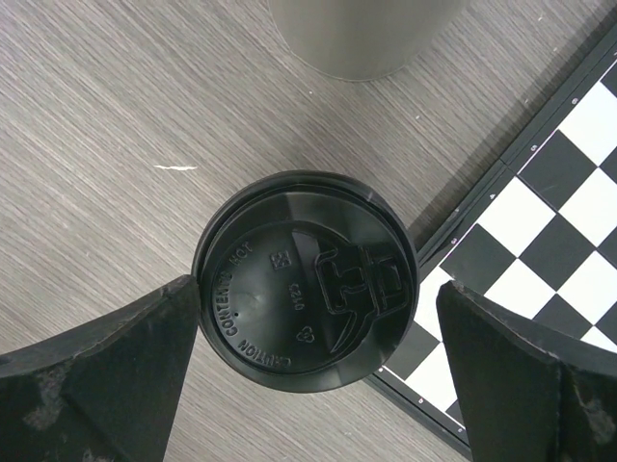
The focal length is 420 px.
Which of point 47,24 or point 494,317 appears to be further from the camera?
point 47,24

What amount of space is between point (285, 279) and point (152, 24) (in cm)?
18.9

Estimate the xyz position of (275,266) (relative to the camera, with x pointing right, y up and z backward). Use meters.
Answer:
(-0.012, -0.013, -0.150)

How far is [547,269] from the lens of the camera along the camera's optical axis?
254 mm

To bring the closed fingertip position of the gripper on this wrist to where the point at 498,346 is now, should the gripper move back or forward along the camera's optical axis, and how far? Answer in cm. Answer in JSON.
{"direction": "back", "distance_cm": 5.4}

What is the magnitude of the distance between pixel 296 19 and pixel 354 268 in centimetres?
12.8

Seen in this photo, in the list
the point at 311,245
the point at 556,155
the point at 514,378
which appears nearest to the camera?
the point at 514,378

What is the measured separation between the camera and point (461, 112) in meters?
0.258

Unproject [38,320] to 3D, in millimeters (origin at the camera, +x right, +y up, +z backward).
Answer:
(-176, -58, -277)

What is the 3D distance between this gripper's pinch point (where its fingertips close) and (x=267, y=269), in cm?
1.9

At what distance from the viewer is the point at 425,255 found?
0.252m

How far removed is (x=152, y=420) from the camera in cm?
11.1

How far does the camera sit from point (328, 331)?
0.153 meters

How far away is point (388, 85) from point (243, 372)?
7.39 inches

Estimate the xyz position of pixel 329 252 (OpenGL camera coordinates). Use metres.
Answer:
(0.007, -0.008, -0.148)

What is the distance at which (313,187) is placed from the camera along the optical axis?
0.147 m

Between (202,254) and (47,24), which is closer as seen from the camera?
(202,254)

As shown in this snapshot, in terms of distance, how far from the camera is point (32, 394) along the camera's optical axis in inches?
2.60

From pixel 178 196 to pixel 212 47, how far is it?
0.302ft

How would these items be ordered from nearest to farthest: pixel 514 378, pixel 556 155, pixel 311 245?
pixel 514 378 → pixel 311 245 → pixel 556 155

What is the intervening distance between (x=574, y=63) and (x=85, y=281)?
1.115 feet

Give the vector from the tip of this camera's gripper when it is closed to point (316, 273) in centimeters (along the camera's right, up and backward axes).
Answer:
(0.0, 0.5, -0.1)

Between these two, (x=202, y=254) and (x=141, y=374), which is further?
(x=202, y=254)

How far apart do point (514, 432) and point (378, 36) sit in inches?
6.09

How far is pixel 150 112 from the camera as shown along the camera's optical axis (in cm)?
25.6

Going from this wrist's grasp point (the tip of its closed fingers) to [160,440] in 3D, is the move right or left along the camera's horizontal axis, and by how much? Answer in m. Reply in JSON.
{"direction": "left", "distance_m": 0.044}

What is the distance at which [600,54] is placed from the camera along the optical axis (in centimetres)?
23.5
